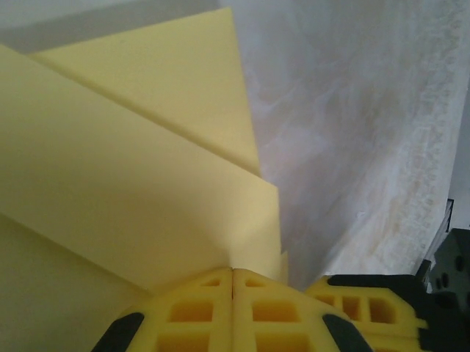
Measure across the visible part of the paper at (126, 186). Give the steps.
Physical size ≈ 3.7 cm
Endpoints: (89, 259), (158, 126)
Apparent size = √((158 − 89)² + (259 − 126)²) = 150 px
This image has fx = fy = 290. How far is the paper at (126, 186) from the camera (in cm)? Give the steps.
Depth = focal length × physical size ÷ apparent size = 290 × 3.7 ÷ 150 = 7.2 cm
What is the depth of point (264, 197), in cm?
11.4
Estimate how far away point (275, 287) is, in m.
0.077
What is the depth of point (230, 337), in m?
0.056
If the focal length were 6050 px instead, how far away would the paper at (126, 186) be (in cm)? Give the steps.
Depth = focal length × physical size ÷ apparent size = 6050 × 3.7 ÷ 150 = 149.2 cm
